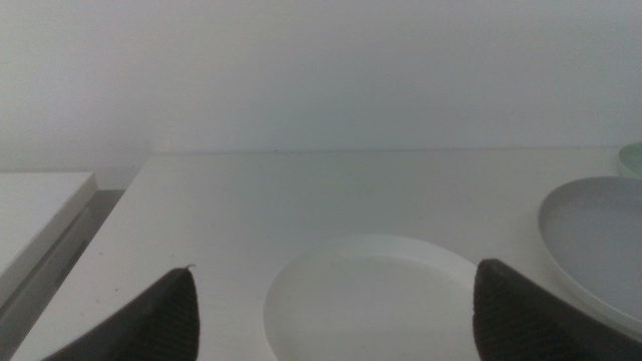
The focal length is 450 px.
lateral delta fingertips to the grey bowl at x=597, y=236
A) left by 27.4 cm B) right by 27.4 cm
B
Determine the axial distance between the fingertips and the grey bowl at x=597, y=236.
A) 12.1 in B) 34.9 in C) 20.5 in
A
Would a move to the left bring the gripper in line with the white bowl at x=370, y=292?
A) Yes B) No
B
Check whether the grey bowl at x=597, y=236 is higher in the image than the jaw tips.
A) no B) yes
B
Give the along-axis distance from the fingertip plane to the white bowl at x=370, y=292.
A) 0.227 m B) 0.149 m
A
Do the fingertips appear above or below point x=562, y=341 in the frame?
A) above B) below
A
